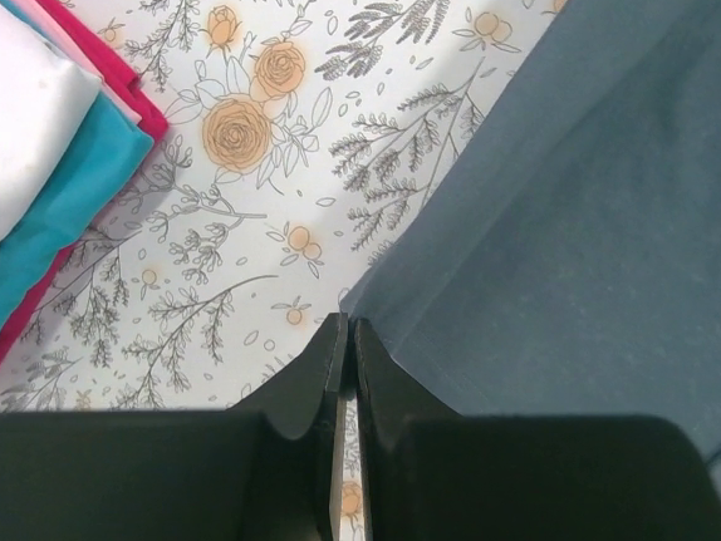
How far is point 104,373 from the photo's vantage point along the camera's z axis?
0.296 m

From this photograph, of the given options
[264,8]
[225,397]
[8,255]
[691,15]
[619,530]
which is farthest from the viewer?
[225,397]

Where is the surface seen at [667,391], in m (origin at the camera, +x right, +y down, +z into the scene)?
(0.146, 0.057, 0.235)

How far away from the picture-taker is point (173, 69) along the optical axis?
0.263m

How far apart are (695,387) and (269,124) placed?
0.245m

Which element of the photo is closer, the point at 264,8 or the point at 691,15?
the point at 691,15

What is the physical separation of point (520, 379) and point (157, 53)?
0.256 m

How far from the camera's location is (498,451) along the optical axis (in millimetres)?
32

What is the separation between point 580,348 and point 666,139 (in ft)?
0.329

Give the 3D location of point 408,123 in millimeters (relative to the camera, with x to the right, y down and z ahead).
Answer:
(24, -72, 243)

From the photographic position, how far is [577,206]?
0.221m

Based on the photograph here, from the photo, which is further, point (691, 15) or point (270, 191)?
point (270, 191)

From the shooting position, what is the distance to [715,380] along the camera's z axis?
0.231m

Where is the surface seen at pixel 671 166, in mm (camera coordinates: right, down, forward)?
(136, -46, 215)

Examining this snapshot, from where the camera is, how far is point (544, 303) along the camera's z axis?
233mm

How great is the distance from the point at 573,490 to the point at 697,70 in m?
0.238

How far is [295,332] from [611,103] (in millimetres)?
185

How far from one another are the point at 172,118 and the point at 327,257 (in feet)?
0.376

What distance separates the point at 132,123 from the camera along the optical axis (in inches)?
9.06

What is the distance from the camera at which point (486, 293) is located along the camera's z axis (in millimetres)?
234

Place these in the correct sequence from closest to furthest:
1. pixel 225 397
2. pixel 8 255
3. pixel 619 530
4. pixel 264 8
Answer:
pixel 619 530
pixel 8 255
pixel 264 8
pixel 225 397

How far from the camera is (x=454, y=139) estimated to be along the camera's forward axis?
240 millimetres

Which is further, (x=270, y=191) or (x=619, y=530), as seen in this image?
(x=270, y=191)
